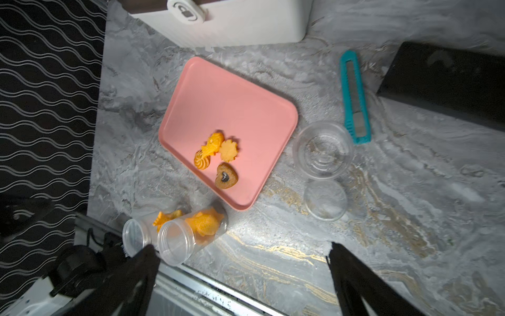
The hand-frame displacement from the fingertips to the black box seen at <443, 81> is 25.0 cm to the right, 6.5 cm up and 17.8 cm forward.
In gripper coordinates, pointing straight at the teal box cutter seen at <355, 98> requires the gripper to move up.
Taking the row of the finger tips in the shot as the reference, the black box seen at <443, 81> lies above it.
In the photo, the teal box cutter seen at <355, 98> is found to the right of the gripper.
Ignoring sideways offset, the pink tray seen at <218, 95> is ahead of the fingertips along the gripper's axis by 34.7 cm.
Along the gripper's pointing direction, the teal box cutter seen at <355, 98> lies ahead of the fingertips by 22.5 cm.
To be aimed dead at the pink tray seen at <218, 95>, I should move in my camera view up.
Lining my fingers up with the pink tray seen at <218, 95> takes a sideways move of 6.3 cm to the left.
